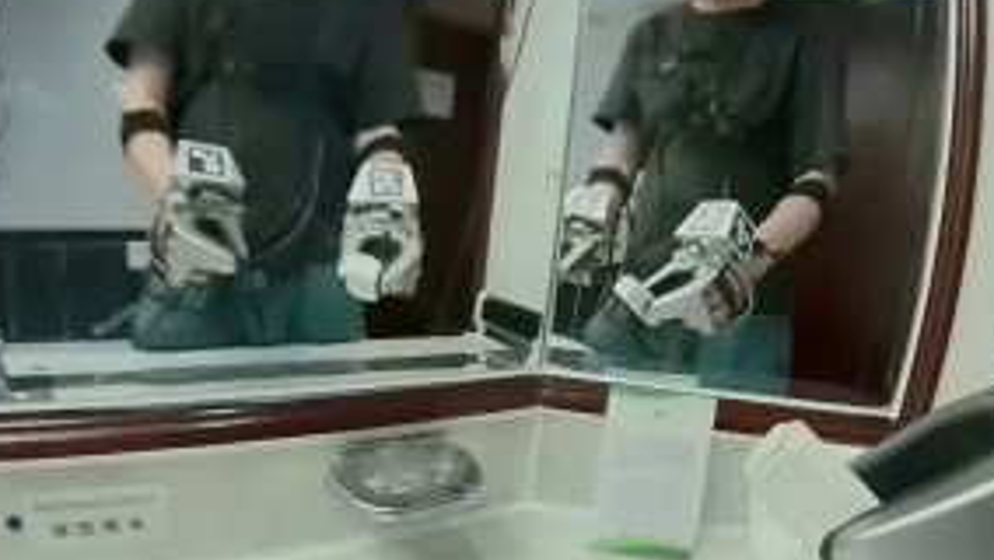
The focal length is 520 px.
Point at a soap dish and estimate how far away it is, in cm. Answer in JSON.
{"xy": [404, 474], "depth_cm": 37.4}
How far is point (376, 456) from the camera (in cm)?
38.5
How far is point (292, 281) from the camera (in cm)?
90.9
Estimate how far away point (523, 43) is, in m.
0.94
